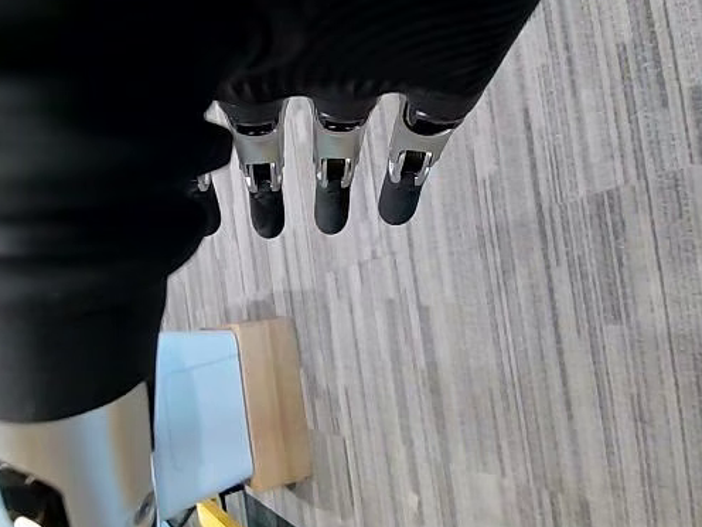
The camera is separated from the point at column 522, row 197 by 0.64 m.
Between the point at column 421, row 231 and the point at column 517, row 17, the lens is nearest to the point at column 517, row 17.
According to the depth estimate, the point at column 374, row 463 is 0.94 m from the camera.
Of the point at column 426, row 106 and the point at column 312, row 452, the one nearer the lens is the point at column 426, row 106.
